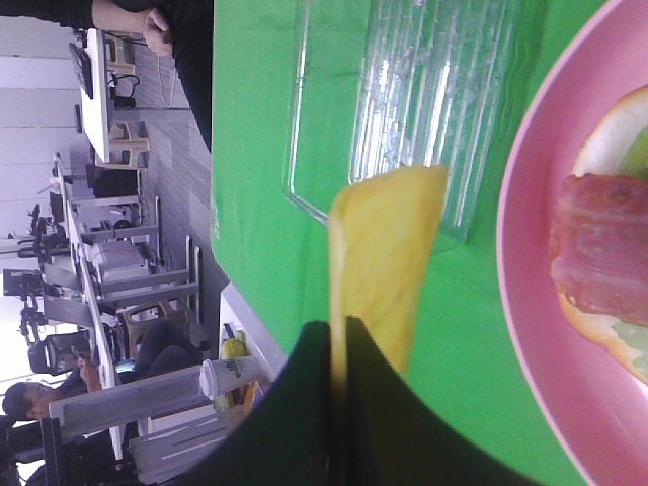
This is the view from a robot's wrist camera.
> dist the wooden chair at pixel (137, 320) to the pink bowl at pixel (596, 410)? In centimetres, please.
~378.7 cm
